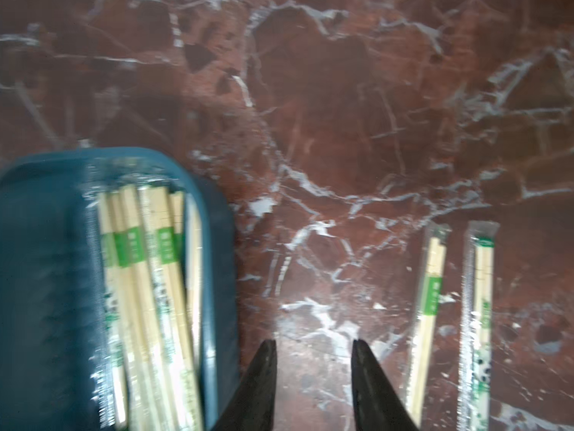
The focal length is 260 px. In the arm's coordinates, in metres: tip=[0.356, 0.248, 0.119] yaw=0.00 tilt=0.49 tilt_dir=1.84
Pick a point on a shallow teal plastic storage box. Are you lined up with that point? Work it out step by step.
Shallow teal plastic storage box: at (39, 318)
Where the gripper would land: (334, 272)
Offset right in the picture ≈ -0.226 m
Offset up in the picture ≈ -0.034 m
Picture right, in the arm's axes = (cos(yaw), sin(yaw)) = (cos(0.00), sin(0.00)) = (1.000, 0.000)
Picture up, in the arm's axes = (-sin(yaw), cos(yaw)) = (0.000, 1.000)
Move = offset right × picture right + offset up × picture up = -0.226 × (1.000, 0.000) + (-0.034) × (0.000, 1.000) = (-0.226, -0.034) m
Target = tip + move = (0.356, 0.248) + (-0.226, -0.034) = (0.130, 0.214) m
Length of the move = √((-0.226)² + (-0.034)²) = 0.229 m
Lined up (within 0.02 m)? 0.229 ≥ 0.02, so no
